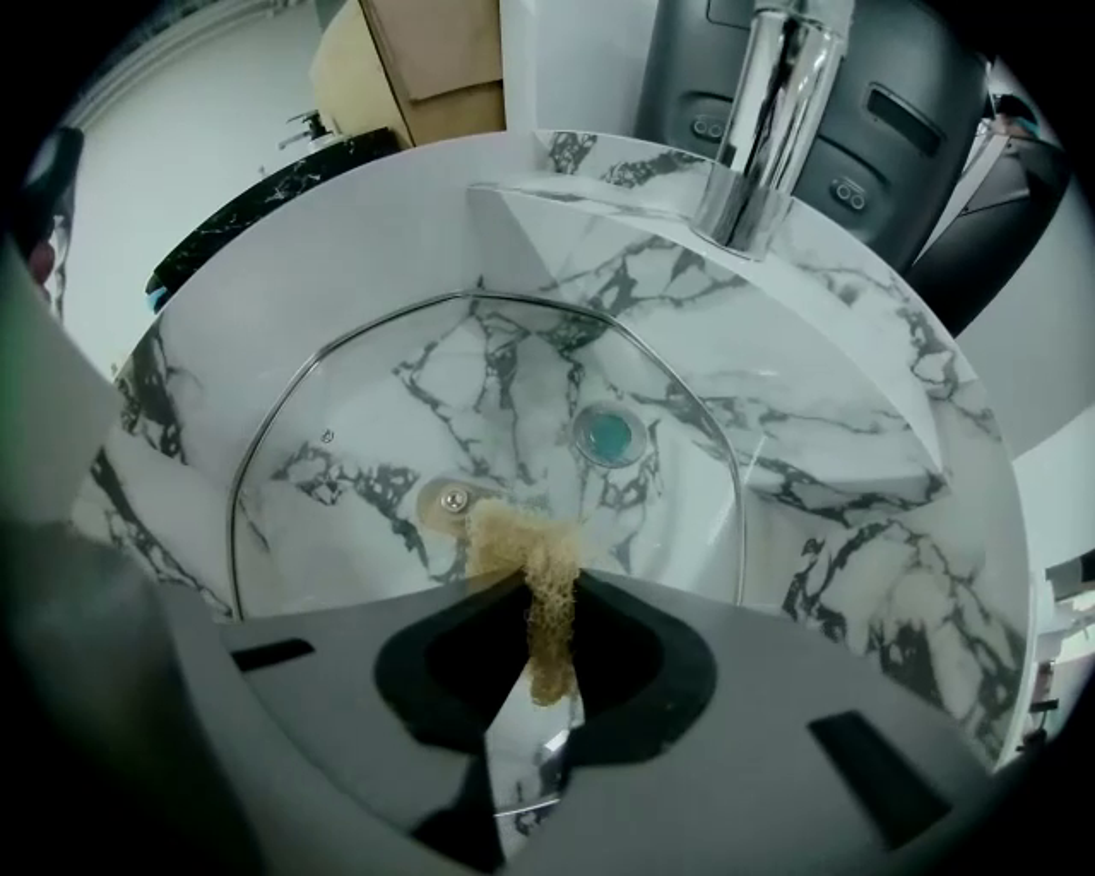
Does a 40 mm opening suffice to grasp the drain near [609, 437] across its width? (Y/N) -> N.
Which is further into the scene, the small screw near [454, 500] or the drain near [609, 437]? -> Of the small screw near [454, 500] and the drain near [609, 437], the one farther from the camera is the drain.
